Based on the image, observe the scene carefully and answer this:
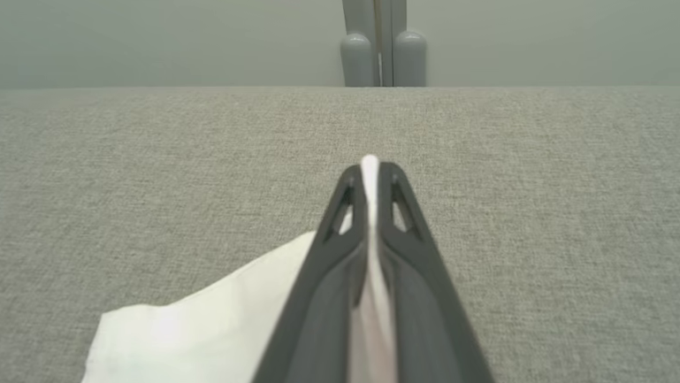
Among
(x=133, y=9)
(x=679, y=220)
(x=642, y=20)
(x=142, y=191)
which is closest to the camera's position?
(x=679, y=220)

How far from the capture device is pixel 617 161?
204mm

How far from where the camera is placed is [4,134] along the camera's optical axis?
26.4cm

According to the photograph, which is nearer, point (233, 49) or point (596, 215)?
point (596, 215)

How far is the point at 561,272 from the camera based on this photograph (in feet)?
0.554

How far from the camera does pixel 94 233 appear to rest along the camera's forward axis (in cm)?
20.2

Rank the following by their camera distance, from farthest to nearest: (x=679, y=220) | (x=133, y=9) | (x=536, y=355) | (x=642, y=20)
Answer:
(x=133, y=9) → (x=642, y=20) → (x=679, y=220) → (x=536, y=355)

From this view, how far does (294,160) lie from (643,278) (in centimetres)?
15.8

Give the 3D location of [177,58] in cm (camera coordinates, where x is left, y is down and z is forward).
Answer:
(22.2, -18.1, 58.6)

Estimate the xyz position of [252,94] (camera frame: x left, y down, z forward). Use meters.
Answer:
(0.054, -0.060, 0.268)

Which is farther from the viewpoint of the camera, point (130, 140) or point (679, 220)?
point (130, 140)

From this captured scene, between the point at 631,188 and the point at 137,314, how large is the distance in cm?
21.3

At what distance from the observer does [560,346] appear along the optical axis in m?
0.152

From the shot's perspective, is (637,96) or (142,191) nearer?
(142,191)

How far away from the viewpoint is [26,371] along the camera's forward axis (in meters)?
0.165

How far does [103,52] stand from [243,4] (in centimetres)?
22.5

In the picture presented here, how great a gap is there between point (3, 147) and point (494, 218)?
27.2cm

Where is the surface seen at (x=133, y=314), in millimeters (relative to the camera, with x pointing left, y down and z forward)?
(77, 45, 171)

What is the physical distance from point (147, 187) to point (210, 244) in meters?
0.053

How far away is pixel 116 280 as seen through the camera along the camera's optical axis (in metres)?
0.185

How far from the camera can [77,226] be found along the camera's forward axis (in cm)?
20.6

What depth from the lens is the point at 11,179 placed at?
0.234 m

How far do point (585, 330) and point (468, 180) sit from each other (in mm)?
78
